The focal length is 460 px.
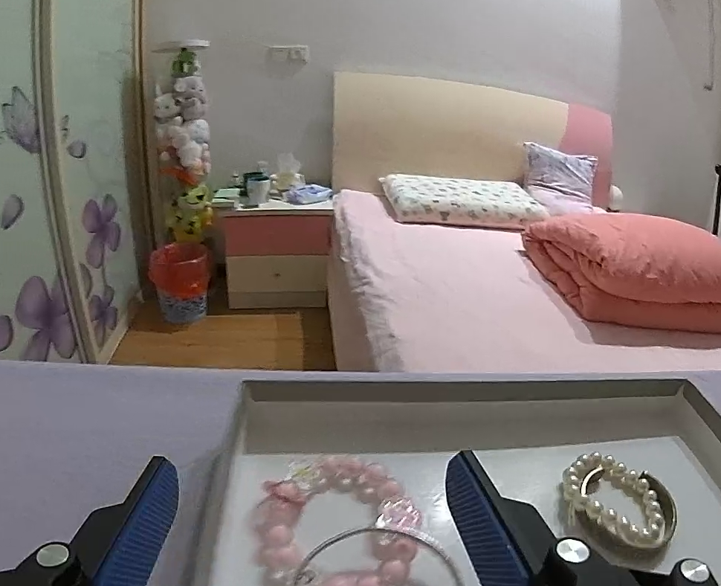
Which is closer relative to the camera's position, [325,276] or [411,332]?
[411,332]

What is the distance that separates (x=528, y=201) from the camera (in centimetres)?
187.0

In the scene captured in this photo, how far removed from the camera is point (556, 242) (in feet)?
4.455

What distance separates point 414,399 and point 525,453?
79 mm

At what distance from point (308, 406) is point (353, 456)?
0.129 feet

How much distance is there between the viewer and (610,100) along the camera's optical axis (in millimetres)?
2106

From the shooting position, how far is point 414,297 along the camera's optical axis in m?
1.183

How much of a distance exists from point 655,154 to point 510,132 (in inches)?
41.67

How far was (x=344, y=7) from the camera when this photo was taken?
182.4 cm

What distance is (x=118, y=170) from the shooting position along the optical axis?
1.658 metres

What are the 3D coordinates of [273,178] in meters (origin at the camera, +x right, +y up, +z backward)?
(-0.378, 0.517, -1.994)

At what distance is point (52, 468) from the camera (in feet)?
0.686

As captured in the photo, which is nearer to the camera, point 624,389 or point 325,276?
point 624,389

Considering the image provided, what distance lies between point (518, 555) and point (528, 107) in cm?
233.6

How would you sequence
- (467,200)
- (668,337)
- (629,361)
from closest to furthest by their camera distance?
(629,361), (668,337), (467,200)

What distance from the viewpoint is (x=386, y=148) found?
204.2 centimetres

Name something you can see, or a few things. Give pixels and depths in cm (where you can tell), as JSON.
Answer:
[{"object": "pink bed", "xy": [462, 291], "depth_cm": 124.0}, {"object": "pink bead bracelet", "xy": [335, 529]}, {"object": "gold bangle", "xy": [664, 520]}, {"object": "shallow white tray", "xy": [710, 529]}, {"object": "white pearl bracelet", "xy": [611, 498]}, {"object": "lilac tablecloth", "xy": [1, 454], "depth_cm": 21.0}]

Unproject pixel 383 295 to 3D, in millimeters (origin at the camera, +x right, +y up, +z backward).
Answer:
(58, -6, -1184)
